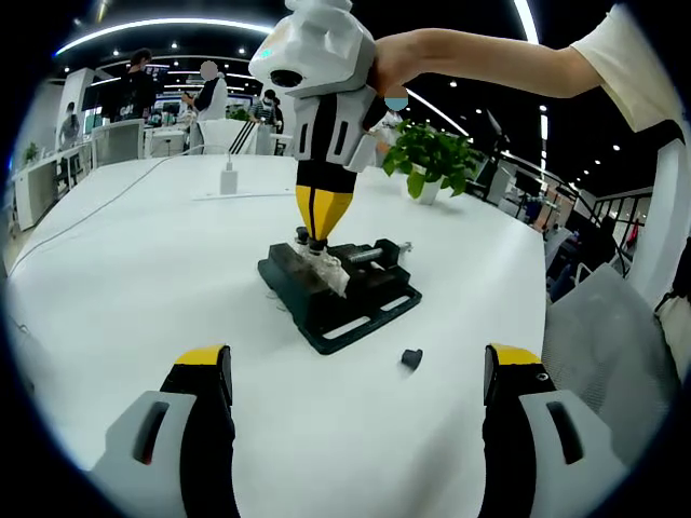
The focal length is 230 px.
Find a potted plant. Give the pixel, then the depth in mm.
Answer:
(431, 161), 679 mm

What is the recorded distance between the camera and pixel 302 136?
0.597 feet

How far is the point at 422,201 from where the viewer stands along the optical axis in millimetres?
761

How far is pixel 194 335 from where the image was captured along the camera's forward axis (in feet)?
0.473

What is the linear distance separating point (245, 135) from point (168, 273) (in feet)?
3.308

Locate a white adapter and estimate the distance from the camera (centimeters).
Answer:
(227, 177), 39.7 centimeters

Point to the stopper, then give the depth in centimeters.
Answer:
[410, 358], 17.3 centimeters

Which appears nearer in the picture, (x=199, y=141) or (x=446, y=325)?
(x=446, y=325)

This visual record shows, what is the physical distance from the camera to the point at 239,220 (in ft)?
1.113

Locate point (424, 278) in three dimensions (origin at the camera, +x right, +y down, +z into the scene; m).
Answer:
(0.105, 0.039, 0.320)

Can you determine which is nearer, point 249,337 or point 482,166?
point 249,337

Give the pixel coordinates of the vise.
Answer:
(356, 313)

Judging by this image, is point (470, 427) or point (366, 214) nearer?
point (470, 427)

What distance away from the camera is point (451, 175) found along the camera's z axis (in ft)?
2.292

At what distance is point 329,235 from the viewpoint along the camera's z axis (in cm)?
36.8

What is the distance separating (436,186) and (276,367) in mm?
754

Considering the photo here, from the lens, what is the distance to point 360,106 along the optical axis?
0.459 ft

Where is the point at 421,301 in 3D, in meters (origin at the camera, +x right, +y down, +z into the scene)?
(0.084, 0.061, 0.268)

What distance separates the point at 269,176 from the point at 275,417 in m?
0.652

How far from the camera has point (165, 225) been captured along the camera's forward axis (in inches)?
10.45
